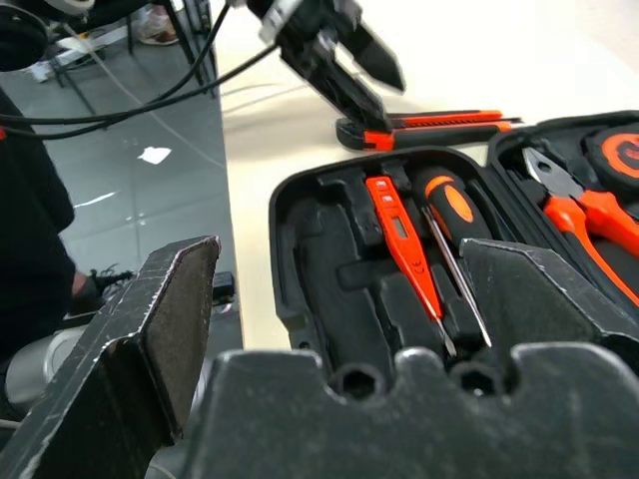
> Say how far the screwdrivers near (x=404, y=240) is from pixel (x=402, y=236). Give it in mm.
They're about 4 mm apart.
> Pick the farther one: the screwdrivers near (x=404, y=240) or pixel (x=184, y=259).
That's the screwdrivers near (x=404, y=240).
> please estimate depth for pixel (x=359, y=335)
Give it in mm.
Around 212 mm.
> Which sits in front relative to the camera, pixel (x=371, y=124) or pixel (x=161, y=432)?
That would be pixel (x=161, y=432).
> Give an estimate of the distance between pixel (x=359, y=335) and pixel (x=412, y=114). Give it in mm.
roughly 187 mm
> Checking: how far is pixel (x=283, y=238) from my camera right now? Give it in mm.
That's 235 mm.
